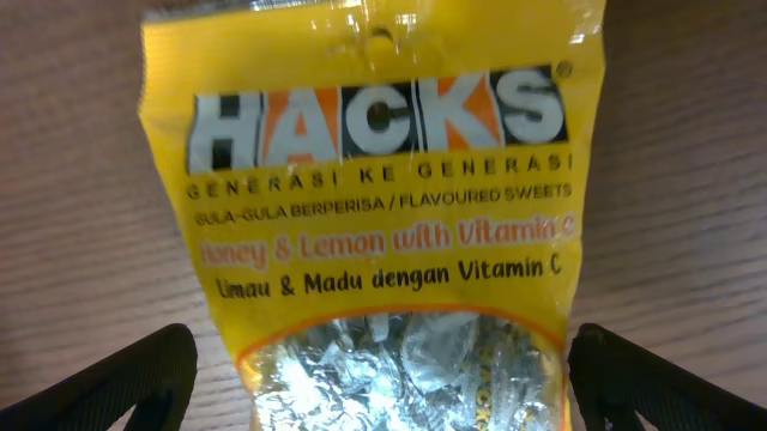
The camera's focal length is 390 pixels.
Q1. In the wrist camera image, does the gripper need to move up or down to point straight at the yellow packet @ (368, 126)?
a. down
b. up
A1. b

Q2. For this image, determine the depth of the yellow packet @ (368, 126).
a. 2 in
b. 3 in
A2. b

